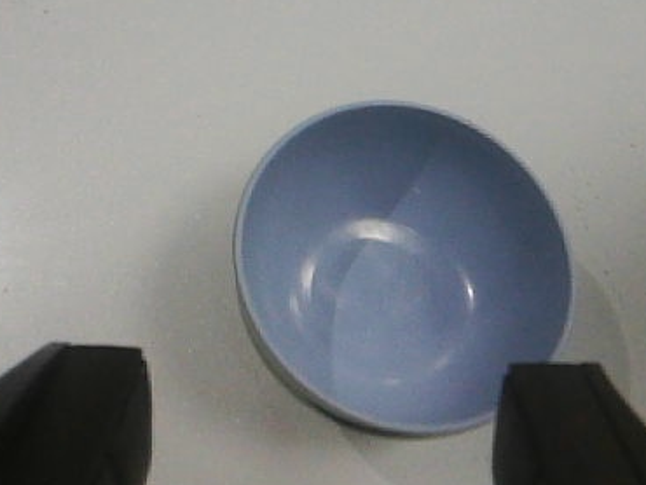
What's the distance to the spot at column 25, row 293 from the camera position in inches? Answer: About 15.3 inches.
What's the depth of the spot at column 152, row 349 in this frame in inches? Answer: About 15.0 inches.
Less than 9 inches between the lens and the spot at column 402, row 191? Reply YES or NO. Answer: NO.
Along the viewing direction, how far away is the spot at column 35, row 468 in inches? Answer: About 3.6 inches.
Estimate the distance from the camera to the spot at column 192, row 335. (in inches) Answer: About 15.1 inches.
